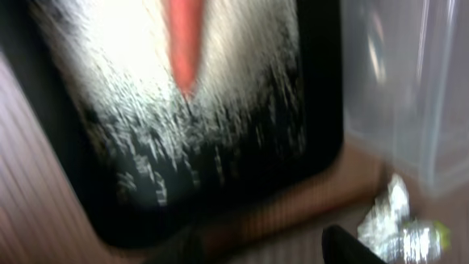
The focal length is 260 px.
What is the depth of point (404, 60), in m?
0.272
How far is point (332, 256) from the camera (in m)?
0.078
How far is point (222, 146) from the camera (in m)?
0.212
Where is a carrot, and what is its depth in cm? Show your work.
Location: (189, 47)
Edges: (170, 48), (199, 48)
Size in the image = 199 - 170 = 29 px
Real size: about 1.9 cm
Depth = focal length * real size / size in the image = 260 * 1.9 / 29 = 17.0 cm
